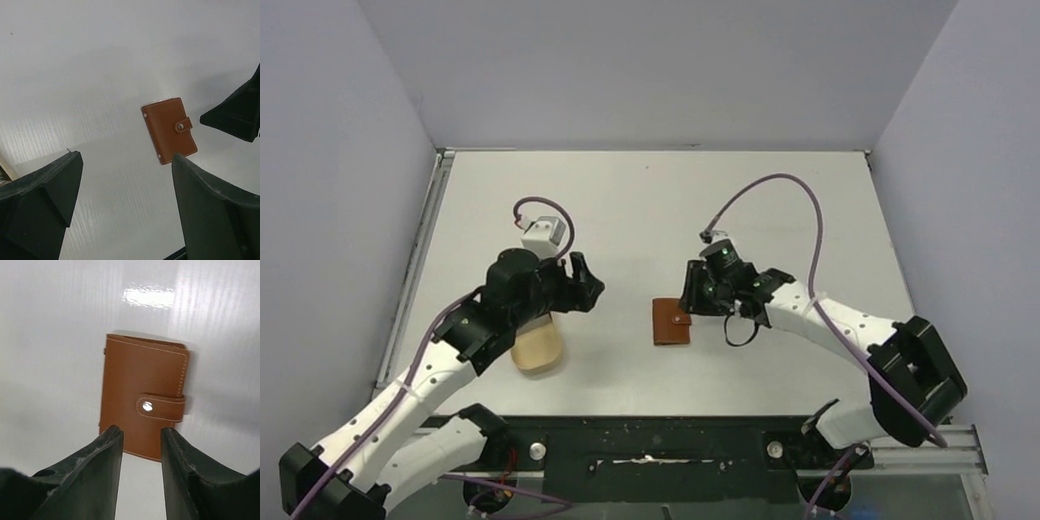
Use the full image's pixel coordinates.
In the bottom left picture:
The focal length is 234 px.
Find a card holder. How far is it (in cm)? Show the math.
Position in the image: (143, 379)
Edges: (134, 455), (149, 339)
Size in pixels = sqrt((149 - 134)^2 + (455 - 339)^2) = 117 px
Actual size ≈ 10.7 cm
Depth = focal length * actual size / size in pixels = 234 * 10.7 / 117 = 21.4 cm
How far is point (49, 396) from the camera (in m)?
0.266
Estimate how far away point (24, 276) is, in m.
0.237
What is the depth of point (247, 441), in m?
0.196
